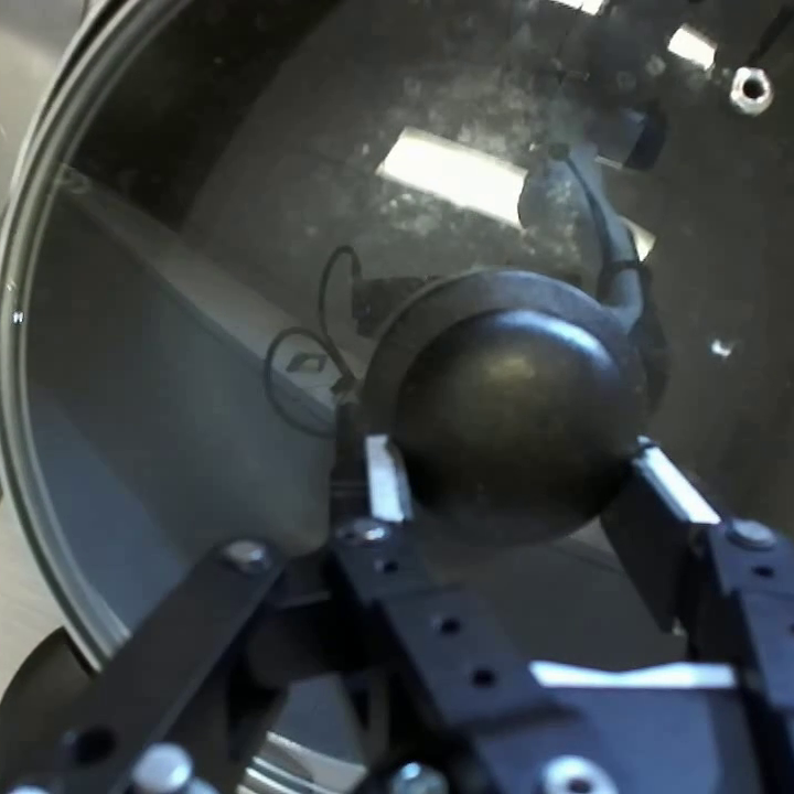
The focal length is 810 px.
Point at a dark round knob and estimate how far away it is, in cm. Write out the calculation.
Location: (517, 406)
Edge pixels: (393, 427), (642, 427)
Span in pixels = 642 - 393 = 249 px
Physical span ≈ 4.8 cm
Distance = focal length * physical span / span in pixels = 810 * 4.8 / 249 = 15.6 cm
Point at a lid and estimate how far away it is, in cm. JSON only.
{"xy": [719, 158], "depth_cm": 19.8}
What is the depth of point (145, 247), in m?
0.208
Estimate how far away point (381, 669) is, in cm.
10.5
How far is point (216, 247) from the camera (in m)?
0.208
